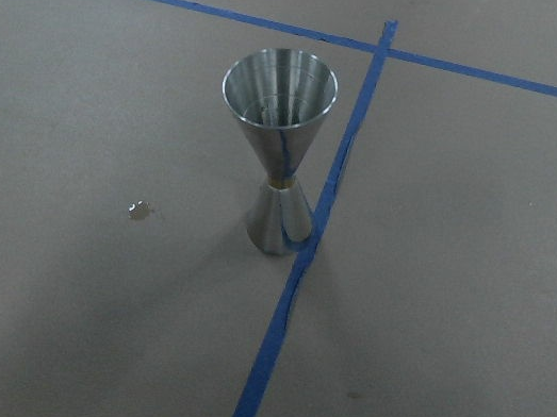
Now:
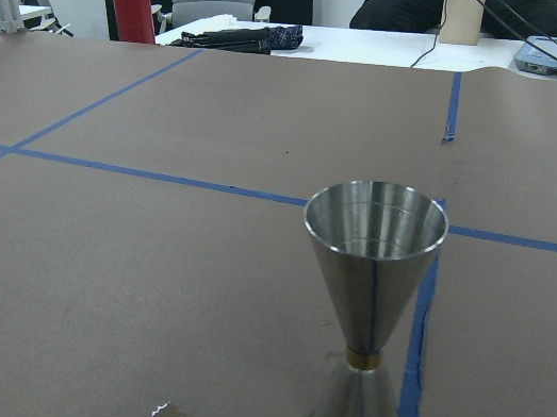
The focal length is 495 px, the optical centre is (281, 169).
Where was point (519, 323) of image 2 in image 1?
[428, 144]
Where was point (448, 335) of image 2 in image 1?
[368, 152]
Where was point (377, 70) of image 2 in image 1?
out of view
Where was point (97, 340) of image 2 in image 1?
[81, 153]
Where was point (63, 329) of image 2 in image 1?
[51, 142]
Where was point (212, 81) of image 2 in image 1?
out of view
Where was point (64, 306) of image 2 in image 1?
[50, 123]
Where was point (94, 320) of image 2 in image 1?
[76, 135]
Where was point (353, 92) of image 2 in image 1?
out of view
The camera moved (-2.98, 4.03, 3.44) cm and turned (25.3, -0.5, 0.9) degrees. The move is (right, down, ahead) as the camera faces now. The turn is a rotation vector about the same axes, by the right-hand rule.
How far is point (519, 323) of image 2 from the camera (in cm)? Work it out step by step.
Same point in image 1: (428, 144)
Lens distortion: small
With the camera's turn undone = (428, 144) rotated by (-25.3, 0.5, -0.9) degrees = (446, 371)
Shift in x = 446 − 519 = -73 px
Pixels from centre = 446 − 281 = 165 px
Depth = (focal length × move right − pixels from centre × move ahead) / shift = (495 × (-2.98) − 165 × 3.44) / (-73) = (-1475.1 − 567.6) / (-73) = -2042.7 / (-73) = 28.0 cm
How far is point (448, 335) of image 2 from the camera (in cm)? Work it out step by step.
Same point in image 1: (368, 152)
Lens distortion: small
With the camera's turn undone = (368, 152) rotated by (-25.3, 0.5, -0.9) degrees = (382, 381)
Shift in x = 382 − 448 = -66 px
Pixels from centre = 382 − 281 = 101 px
Depth = (focal length × move right − pixels from centre × move ahead) / shift = (495 × (-2.98) − 101 × 3.44) / (-66) = (-1475.1 − 347.44) / (-66) = -1822.54 / (-66) = 27.6 cm
